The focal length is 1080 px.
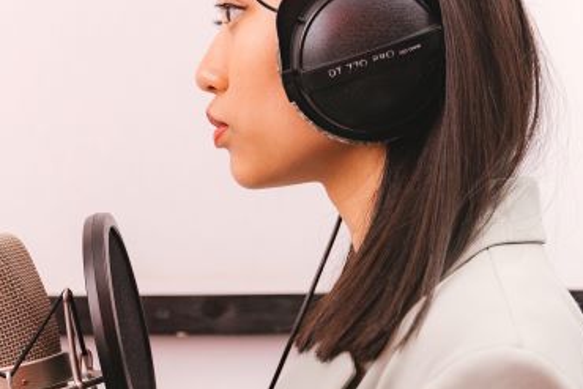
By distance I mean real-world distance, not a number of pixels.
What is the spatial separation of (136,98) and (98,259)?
0.71 meters

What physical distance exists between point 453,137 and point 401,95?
0.05 metres

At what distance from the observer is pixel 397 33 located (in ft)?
2.50

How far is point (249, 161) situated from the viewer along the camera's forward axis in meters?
0.84

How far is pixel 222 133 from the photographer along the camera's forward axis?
0.85 m

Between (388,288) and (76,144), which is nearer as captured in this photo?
(388,288)

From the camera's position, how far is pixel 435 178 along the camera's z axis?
2.55 feet

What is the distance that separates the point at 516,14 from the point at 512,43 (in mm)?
31

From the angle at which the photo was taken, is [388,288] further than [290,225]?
No

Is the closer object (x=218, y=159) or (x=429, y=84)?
(x=429, y=84)

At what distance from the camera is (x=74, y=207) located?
1.41 meters

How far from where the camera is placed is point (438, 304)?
0.71m

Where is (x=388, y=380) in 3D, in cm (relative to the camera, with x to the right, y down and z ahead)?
(6, 12, 71)

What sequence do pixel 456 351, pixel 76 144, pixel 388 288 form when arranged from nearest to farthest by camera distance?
pixel 456 351
pixel 388 288
pixel 76 144

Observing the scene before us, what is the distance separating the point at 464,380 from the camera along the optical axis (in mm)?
609

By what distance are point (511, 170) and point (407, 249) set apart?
0.10m

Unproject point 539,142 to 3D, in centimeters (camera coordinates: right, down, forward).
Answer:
(20, -4, 93)

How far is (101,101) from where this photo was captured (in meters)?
1.42

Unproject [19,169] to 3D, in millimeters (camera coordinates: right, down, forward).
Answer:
(-358, -34, 1401)

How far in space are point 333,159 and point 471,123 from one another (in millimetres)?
118

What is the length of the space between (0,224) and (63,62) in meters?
0.23

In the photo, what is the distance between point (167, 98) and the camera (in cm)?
143

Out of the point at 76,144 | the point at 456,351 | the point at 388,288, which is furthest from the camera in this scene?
the point at 76,144
